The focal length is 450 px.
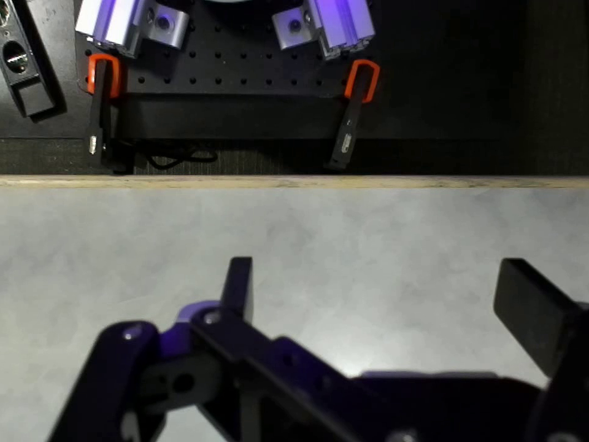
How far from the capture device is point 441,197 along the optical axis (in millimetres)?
463

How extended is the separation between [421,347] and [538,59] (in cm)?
116.6

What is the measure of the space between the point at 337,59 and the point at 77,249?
326 mm

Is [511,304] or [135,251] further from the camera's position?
[135,251]

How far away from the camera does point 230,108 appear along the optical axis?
474 mm

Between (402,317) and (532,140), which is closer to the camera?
(402,317)

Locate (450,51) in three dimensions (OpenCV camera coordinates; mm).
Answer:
(164, -179, 475)

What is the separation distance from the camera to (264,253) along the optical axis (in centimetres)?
45.7

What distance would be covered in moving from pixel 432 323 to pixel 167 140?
13.36 inches

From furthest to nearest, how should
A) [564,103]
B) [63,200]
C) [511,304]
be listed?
1. [564,103]
2. [63,200]
3. [511,304]

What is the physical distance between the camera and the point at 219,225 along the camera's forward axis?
45.3cm

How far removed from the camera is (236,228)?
0.454 meters

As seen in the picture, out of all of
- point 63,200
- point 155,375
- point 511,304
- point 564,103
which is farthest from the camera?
point 564,103

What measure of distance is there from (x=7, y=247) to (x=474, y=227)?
0.472 m

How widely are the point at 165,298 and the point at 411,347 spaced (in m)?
0.260

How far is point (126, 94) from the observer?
1.519ft

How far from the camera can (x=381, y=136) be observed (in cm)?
47.9

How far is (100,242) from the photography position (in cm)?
44.9

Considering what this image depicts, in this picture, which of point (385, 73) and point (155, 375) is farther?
point (385, 73)

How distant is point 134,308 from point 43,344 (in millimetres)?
98

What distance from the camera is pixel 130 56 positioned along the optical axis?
17.67 inches

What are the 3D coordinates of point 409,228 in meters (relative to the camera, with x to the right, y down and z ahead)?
(0.118, 0.008, 0.463)

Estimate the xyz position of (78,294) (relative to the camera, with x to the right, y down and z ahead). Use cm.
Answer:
(-21.7, 7.4, 45.1)
